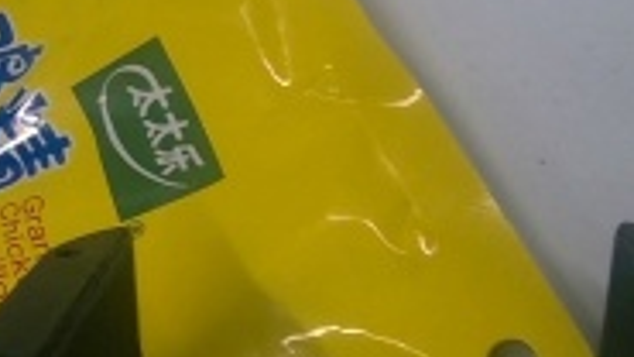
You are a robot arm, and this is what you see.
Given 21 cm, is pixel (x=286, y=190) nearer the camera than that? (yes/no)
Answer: yes
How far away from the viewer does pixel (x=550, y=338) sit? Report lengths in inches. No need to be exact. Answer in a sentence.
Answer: The distance between the lens and pixel (x=550, y=338) is 4 in.
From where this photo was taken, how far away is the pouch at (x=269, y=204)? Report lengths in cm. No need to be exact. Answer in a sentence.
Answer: The distance between the lens and the pouch at (x=269, y=204) is 12 cm.
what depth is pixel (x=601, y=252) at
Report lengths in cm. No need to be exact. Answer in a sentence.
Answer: From the viewpoint of this photo, pixel (x=601, y=252) is 11 cm away.
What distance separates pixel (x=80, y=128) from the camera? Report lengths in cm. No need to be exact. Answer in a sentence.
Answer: From the lens, pixel (x=80, y=128) is about 14 cm away.
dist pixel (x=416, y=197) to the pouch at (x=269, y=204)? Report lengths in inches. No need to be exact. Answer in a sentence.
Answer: Going straight from pixel (x=416, y=197) to the pouch at (x=269, y=204) covers 1 in.
